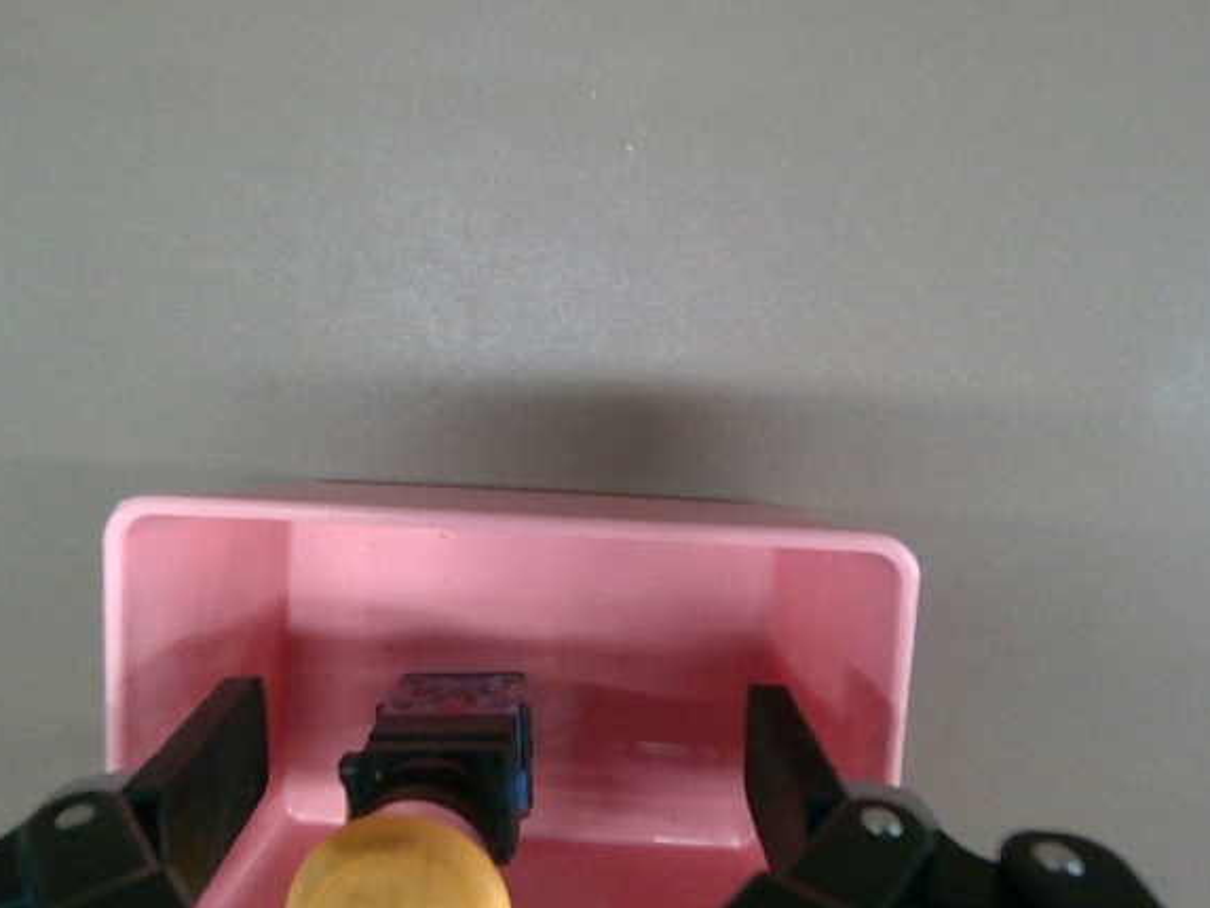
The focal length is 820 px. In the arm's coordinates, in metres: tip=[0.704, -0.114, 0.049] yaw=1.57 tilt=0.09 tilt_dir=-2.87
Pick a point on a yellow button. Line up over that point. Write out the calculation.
Yellow button: at (414, 843)
Going straight down, the gripper lands at: (529, 627)
Error right in the image ~ -0.015 m
Error up in the image ~ -0.014 m
Image right, in the arm's axes = (cos(yaw), sin(yaw)) = (cos(1.57), sin(1.57)) = (0.001, 1.000)
Image up, in the arm's axes = (-sin(yaw), cos(yaw)) = (-1.000, 0.001)
Move = error right * image right + error up * image up = -0.015 * (0.001, 1.000) + (-0.014) * (-1.000, 0.001) = (0.014, -0.015) m
Target = tip + move = (0.704, -0.114) + (0.014, -0.015) = (0.718, -0.129) m
Length of the move = sqrt(0.014**2 + (-0.015)**2) = 0.021 m
Already lined up (within 0.02 m)? 0.021 >= 0.02, so no
